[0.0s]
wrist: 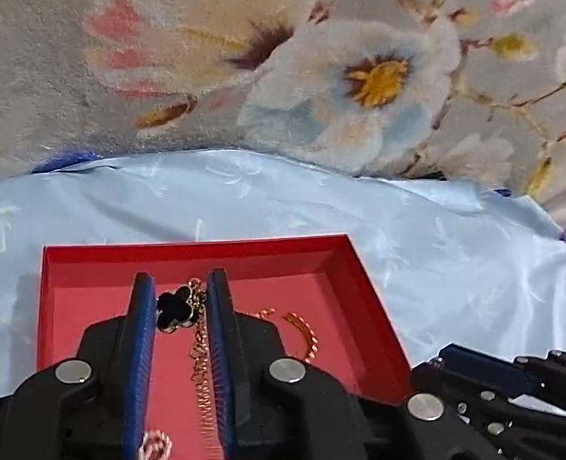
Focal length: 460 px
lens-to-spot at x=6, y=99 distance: 31 centimetres
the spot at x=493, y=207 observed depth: 54 centimetres
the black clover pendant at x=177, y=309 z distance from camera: 13 centimetres
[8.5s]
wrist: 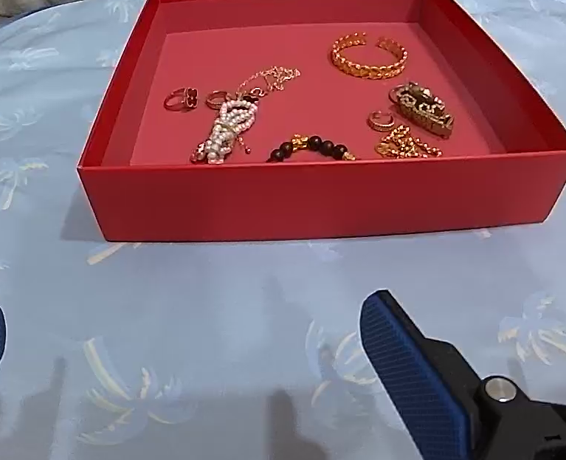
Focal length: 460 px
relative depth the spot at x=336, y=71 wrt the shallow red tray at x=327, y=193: 13 centimetres
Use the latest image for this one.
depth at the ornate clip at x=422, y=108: 28 centimetres
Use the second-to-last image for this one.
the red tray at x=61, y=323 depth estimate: 30 centimetres
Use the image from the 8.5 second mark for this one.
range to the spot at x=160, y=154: 26 centimetres
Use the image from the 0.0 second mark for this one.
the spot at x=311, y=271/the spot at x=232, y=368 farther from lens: the spot at x=311, y=271
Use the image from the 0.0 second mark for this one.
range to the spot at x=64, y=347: 29 centimetres
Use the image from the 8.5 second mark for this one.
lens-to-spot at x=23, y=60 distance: 34 centimetres
